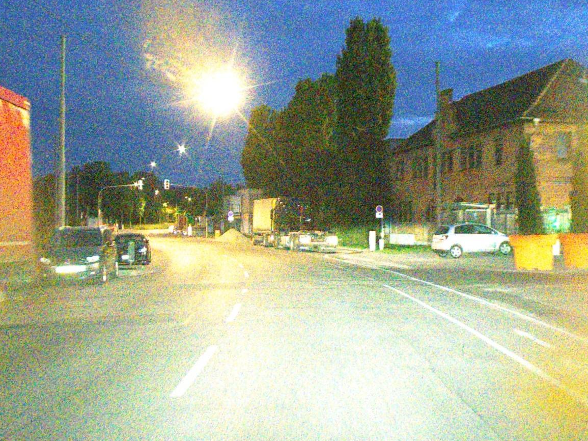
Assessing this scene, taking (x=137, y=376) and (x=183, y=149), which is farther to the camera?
(x=183, y=149)

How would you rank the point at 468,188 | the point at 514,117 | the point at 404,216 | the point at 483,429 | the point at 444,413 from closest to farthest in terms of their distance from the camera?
the point at 483,429 → the point at 444,413 → the point at 514,117 → the point at 468,188 → the point at 404,216

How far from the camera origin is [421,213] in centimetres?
5815

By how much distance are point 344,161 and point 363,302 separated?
161 ft

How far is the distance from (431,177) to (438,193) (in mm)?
6943

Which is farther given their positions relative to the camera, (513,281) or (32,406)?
(513,281)

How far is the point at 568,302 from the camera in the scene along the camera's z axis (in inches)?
648

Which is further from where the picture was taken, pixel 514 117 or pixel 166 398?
pixel 514 117

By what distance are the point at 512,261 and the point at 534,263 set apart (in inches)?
230

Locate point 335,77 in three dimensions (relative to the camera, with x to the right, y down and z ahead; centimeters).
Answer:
(393, -1275, 7659)

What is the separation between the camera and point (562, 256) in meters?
35.7

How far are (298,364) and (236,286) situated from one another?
13.0m

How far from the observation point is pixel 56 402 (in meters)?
7.39

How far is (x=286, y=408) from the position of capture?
6.83 m

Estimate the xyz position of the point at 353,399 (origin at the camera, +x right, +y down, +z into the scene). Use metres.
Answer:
(0.52, 1.51, 7.27)

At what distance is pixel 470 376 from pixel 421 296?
10245 millimetres

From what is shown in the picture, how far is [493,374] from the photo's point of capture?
336 inches

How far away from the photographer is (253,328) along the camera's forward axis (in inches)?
497

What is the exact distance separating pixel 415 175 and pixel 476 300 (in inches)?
1651

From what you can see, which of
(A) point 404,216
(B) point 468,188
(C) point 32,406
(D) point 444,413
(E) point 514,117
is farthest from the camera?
(A) point 404,216

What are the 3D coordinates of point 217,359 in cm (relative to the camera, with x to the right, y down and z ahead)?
(-87, 153, 955)

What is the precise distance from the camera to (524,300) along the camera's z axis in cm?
1716

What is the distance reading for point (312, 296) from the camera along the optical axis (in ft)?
60.8
